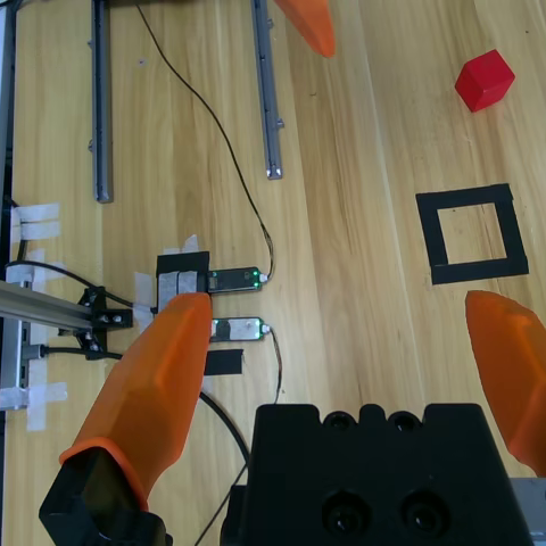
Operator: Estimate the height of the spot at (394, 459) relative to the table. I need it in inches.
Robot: Approximately 14.9 inches
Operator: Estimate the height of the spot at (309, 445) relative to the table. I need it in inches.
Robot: Approximately 14.8 inches
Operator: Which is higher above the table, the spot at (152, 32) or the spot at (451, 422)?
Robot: The spot at (451, 422)
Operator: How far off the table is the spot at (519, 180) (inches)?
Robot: Approximately 0.0 inches
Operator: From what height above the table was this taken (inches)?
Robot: Approximately 17.9 inches
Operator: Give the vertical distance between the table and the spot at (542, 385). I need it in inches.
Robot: Approximately 13.7 inches
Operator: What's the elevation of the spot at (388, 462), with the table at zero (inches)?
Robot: Approximately 14.9 inches
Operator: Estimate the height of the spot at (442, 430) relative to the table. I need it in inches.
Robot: Approximately 14.7 inches
